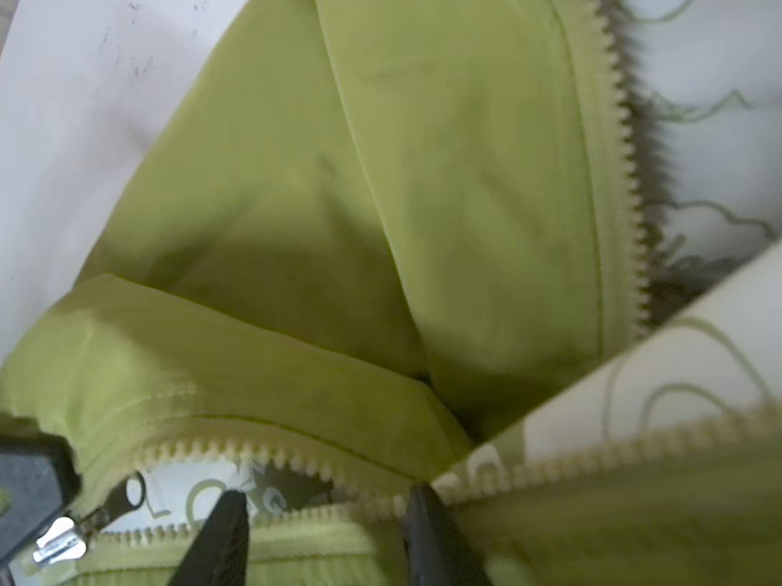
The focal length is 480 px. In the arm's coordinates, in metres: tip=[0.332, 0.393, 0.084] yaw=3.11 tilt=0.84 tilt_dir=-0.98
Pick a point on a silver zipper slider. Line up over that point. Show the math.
Silver zipper slider: at (62, 542)
Spot straight below the gripper: (350, 501)
Gap right in the picture: about -0.083 m
Gap up in the picture: about -0.019 m
Picture right, in the arm's axes = (cos(yaw), sin(yaw)) = (cos(3.11), sin(3.11)) = (-1.000, 0.032)
Picture up, in the arm's axes = (-sin(yaw), cos(yaw)) = (-0.032, -1.000)
Move = gap right * picture right + gap up * picture up = -0.083 * (-1.000, 0.032) + (-0.019) * (-0.032, -1.000) = (0.084, 0.016) m
Goal = tip + move = (0.332, 0.393) + (0.084, 0.016) = (0.416, 0.409) m
Length of the move = sqrt(0.084^2 + 0.016^2) = 0.086 m
Lined up before the move (within 0.02 m)? 0.086 >= 0.02, so no
